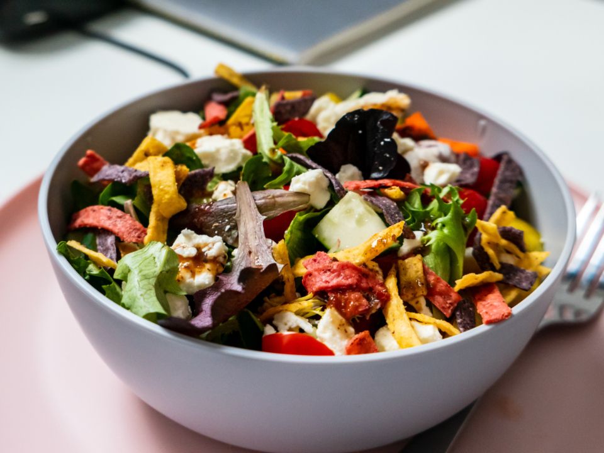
The true width of the corn chip piece at pixel 360,249 is 0.2 in.
From one end to the other, the corn chip piece at pixel 360,249 is roughly 1.4 in.
Lengthwise, the bowl rim comes in at around 6.1 in.
From the image, the width of the white cheese chunk at pixel 198,260 is estimated at 0.7 in.
The white cheese chunk at pixel 198,260 lies at a distance from the bowl rim at pixel 275,357 of about 2.1 in.
